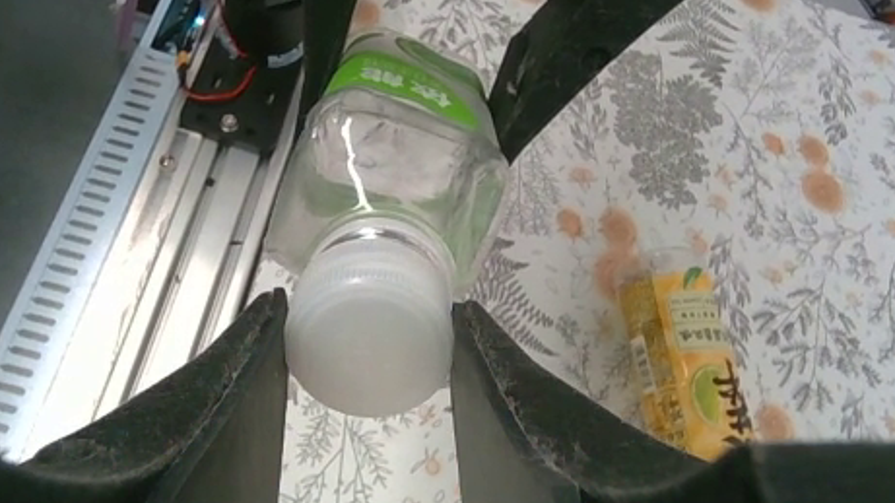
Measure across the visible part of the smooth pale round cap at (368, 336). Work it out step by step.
Actual span ≈ 3.4 cm
Edges: (368, 239), (368, 416)
Span in pixels = 416 - 239 = 177 px
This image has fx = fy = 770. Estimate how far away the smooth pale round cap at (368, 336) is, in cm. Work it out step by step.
Depth = focal length × actual span / span in pixels = 770 × 3.4 / 177 = 14.8 cm
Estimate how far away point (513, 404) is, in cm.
9.2
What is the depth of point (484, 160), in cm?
19.4
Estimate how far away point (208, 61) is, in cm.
56.1
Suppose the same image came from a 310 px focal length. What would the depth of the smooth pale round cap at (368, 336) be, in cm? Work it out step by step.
Depth = focal length × actual span / span in pixels = 310 × 3.4 / 177 = 6.0 cm
